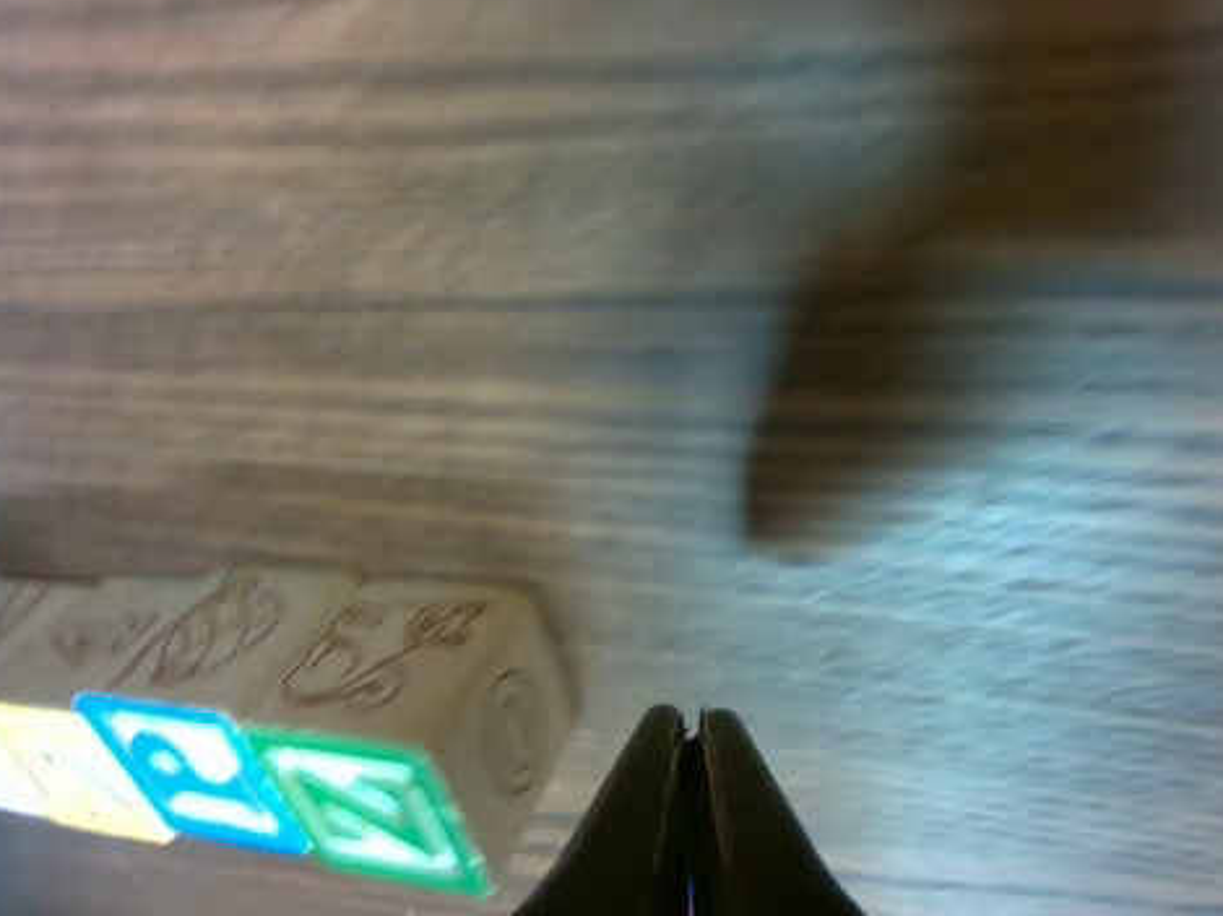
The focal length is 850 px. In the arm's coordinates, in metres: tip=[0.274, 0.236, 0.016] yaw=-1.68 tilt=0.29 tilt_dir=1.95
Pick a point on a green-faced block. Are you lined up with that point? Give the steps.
Green-faced block: at (373, 808)
Where the gripper would land: (731, 612)
Error right in the image ≈ -0.039 m
Error up in the image ≈ -0.017 m
Image right, in the arm's axes = (cos(yaw), sin(yaw)) = (cos(-1.68), sin(-1.68)) = (-0.109, -0.994)
Image up, in the arm's axes = (-sin(yaw), cos(yaw)) = (0.994, -0.109)
Move = error right × image right + error up × image up = -0.039 × (-0.109, -0.994) + (-0.017) × (0.994, -0.109) = (-0.013, 0.041) m
Target = tip + move = (0.274, 0.236) + (-0.013, 0.041) = (0.261, 0.277) m
Distance to move = √((-0.013)² + 0.041²) = 0.043 m
Lined up (within 0.02 m)? 0.043 ≥ 0.02, so no
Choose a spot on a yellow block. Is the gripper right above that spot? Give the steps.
Yellow block: at (97, 802)
Where the gripper would land: (731, 612)
Error right in the image ≈ -0.093 m
Error up in the image ≈ -0.037 m
Image right, in the arm's axes = (cos(yaw), sin(yaw)) = (cos(-1.68), sin(-1.68)) = (-0.109, -0.994)
Image up, in the arm's axes = (-sin(yaw), cos(yaw)) = (0.994, -0.109)
Move = error right × image right + error up × image up = -0.093 × (-0.109, -0.994) + (-0.037) × (0.994, -0.109) = (-0.027, 0.096) m
Target = tip + move = (0.274, 0.236) + (-0.027, 0.096) = (0.247, 0.332) m
Distance to move = √((-0.027)² + 0.096²) = 0.100 m
Lined up (within 0.02 m)? 0.100 ≥ 0.02, so no
